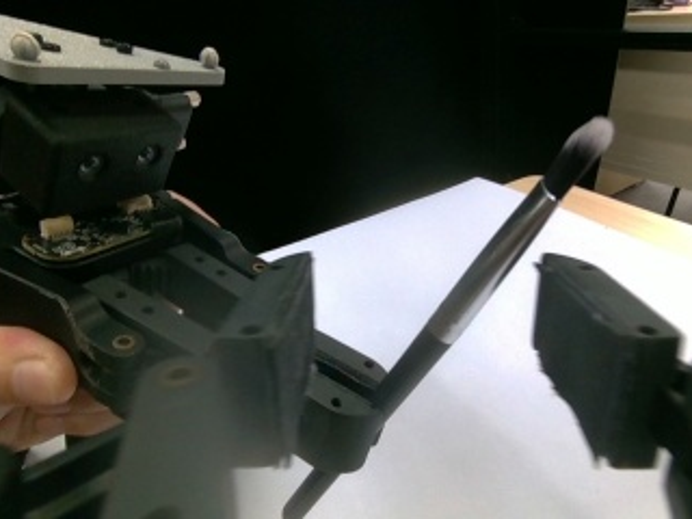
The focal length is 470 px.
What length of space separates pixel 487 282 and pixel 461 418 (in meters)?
0.212

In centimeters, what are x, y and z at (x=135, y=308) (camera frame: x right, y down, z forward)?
(-5.7, 1.3, 13.2)

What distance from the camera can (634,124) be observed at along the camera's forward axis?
56.30 inches

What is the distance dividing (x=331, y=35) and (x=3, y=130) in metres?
0.850

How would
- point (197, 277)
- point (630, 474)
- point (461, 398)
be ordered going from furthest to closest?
point (461, 398), point (630, 474), point (197, 277)

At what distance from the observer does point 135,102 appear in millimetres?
146

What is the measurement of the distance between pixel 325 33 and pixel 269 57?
4.89 inches

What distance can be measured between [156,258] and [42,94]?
0.186 ft

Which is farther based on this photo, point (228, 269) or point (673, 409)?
point (228, 269)

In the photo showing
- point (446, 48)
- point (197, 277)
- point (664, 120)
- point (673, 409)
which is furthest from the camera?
point (664, 120)

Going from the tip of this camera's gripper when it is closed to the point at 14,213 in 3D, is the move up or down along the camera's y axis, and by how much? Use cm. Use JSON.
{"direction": "up", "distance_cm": 2.0}

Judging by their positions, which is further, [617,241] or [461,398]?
[617,241]

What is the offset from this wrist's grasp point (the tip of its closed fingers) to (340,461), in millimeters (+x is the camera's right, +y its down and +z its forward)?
(-19, 45, 9)

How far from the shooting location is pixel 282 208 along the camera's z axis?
0.952 metres

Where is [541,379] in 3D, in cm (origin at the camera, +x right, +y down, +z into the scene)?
(12.6, 7.7, 29.2)

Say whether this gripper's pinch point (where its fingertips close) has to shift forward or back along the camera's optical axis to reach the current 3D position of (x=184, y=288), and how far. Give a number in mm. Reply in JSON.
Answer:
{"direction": "forward", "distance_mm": 53}

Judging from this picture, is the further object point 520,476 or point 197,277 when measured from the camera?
point 520,476

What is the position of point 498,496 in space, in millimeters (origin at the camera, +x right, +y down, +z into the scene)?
(78, 120, 232)

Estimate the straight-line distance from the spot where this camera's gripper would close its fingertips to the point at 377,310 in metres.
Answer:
0.277

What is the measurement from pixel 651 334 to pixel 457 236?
0.415 meters

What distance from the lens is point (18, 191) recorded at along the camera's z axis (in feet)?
0.446

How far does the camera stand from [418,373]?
108 mm

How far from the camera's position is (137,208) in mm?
163

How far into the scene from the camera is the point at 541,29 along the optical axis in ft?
3.789

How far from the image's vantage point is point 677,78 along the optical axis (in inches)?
50.09

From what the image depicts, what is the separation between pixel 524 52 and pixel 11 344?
1.296 metres

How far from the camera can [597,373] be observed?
0.231 feet
